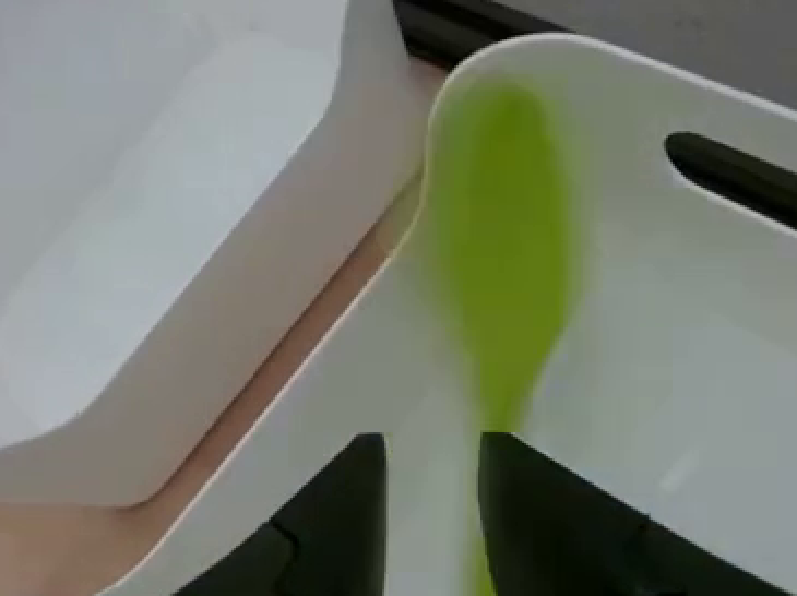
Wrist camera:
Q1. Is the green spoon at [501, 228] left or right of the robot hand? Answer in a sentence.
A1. From the hand's current position, the green spoon at [501, 228] is to the right.

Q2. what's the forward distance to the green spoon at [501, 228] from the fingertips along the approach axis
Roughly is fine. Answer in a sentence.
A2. The forward offset of the green spoon at [501, 228] from the gripper's fingertips along the approach axis is 3 inches.

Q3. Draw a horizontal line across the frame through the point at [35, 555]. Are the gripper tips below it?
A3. No.

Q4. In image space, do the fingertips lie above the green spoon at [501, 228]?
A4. No.

